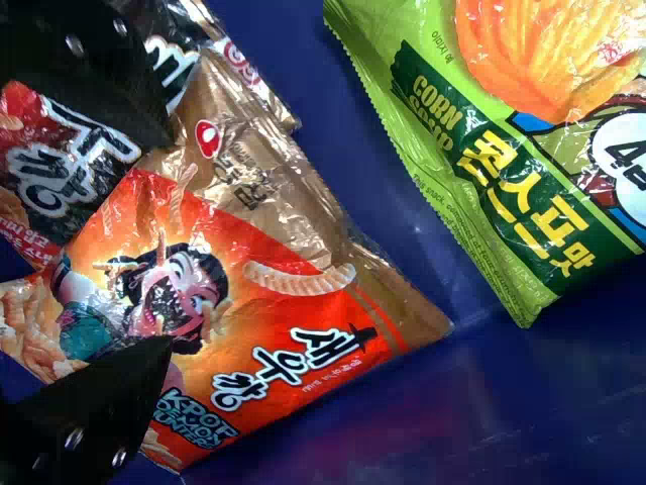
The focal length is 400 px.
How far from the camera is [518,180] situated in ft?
0.472

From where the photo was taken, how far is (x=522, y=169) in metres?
0.142

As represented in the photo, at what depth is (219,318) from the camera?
168mm

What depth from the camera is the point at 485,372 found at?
0.163 m

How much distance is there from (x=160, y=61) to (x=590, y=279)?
7.52 inches

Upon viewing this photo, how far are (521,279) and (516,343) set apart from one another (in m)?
0.030

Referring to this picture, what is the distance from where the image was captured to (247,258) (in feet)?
0.522

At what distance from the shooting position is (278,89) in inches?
8.12

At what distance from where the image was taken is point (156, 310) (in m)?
0.172

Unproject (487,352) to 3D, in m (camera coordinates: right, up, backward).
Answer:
(0.070, -0.050, -0.175)

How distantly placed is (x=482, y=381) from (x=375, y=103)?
12.8cm

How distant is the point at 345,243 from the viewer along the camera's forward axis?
16.4 centimetres

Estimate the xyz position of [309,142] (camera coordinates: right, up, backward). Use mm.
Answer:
(-10, 51, -210)

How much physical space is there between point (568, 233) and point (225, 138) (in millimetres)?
132
